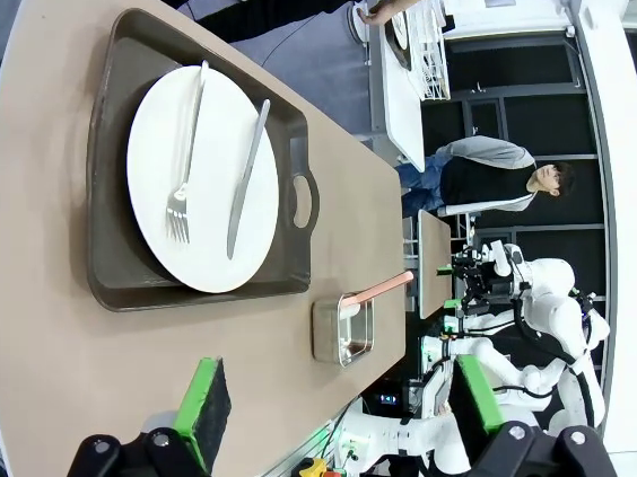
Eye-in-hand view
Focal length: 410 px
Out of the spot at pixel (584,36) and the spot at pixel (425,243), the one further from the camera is the spot at pixel (584,36).
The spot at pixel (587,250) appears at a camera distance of three hundred sixty centimetres.
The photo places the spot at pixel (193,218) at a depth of forty-three centimetres.
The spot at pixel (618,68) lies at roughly three hundred twenty-four centimetres from the camera.
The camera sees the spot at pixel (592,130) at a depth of three hundred sixty-three centimetres.
